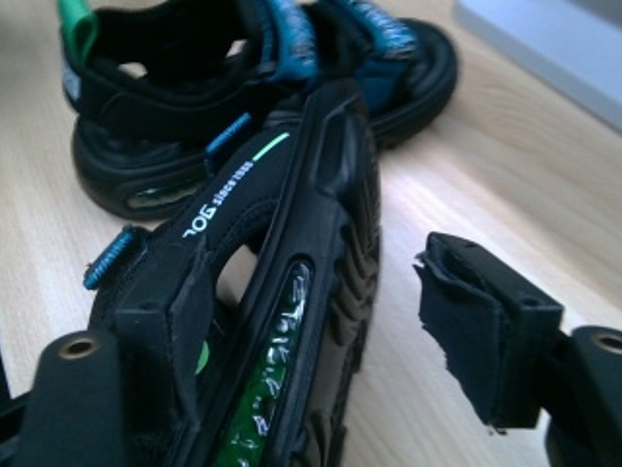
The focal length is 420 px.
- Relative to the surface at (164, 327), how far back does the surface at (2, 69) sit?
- 7.5 inches.
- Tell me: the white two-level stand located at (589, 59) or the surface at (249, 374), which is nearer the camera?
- The surface at (249, 374).
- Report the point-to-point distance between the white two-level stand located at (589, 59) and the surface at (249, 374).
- 10.4 inches.
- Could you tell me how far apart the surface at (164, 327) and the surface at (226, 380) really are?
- 0.8 inches.
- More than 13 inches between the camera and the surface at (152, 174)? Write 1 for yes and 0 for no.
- 0
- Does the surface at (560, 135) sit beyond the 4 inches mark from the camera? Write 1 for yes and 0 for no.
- 1
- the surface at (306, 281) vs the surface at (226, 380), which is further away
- The surface at (306, 281).
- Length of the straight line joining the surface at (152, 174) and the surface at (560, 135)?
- 8.2 inches.
